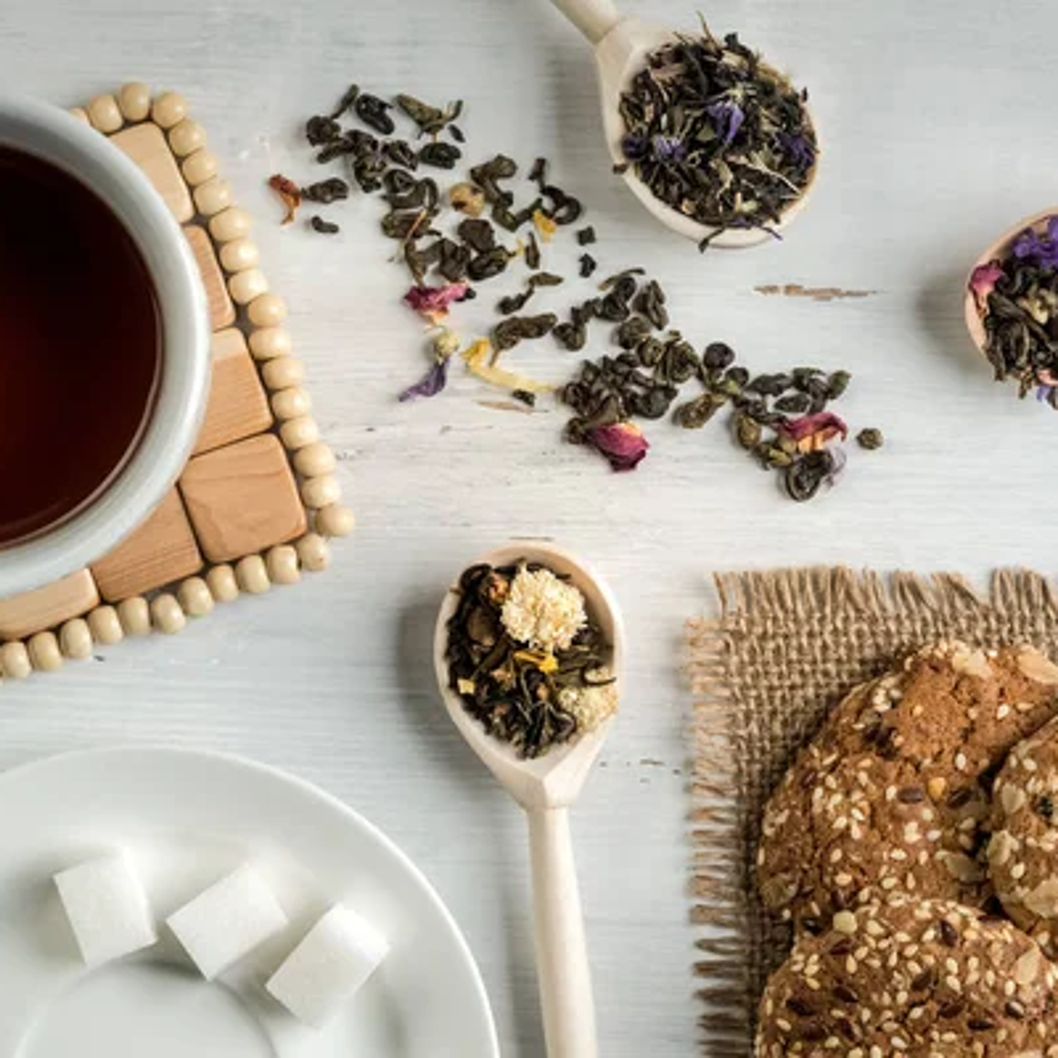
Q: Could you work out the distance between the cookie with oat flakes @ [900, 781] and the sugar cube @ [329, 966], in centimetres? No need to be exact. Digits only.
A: 11
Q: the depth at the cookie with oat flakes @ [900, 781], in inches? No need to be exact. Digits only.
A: 19
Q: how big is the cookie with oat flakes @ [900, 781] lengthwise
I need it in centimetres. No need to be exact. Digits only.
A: 7
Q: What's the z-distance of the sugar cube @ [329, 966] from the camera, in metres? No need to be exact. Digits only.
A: 0.46
